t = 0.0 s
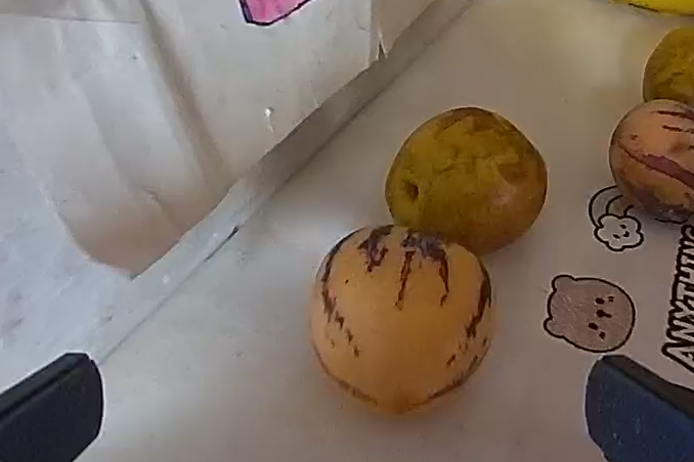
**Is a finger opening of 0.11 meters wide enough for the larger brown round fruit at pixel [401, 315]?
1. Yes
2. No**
1

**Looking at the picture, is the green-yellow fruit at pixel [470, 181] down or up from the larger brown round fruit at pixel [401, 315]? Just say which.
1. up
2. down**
1

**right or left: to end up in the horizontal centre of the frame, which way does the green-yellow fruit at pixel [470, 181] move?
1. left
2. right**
1

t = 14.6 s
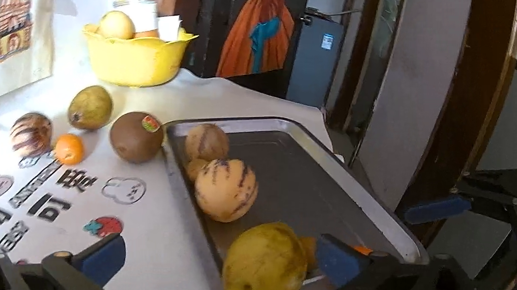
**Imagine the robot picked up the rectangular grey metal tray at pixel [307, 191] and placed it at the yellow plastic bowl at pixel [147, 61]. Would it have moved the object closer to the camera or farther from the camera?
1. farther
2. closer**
1

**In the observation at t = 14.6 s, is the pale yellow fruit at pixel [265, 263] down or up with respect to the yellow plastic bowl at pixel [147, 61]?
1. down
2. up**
1

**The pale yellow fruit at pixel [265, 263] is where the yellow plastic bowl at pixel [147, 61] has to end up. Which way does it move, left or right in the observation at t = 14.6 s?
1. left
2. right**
2

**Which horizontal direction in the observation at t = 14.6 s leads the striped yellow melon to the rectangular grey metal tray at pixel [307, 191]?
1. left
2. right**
2

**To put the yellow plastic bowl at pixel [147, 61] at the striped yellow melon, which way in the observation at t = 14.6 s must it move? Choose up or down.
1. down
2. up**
1

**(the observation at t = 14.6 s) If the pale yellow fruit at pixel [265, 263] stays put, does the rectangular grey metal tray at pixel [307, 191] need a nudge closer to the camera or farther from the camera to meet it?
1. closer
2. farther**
1

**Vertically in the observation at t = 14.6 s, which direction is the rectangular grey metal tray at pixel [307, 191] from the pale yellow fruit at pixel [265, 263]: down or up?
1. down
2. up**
2

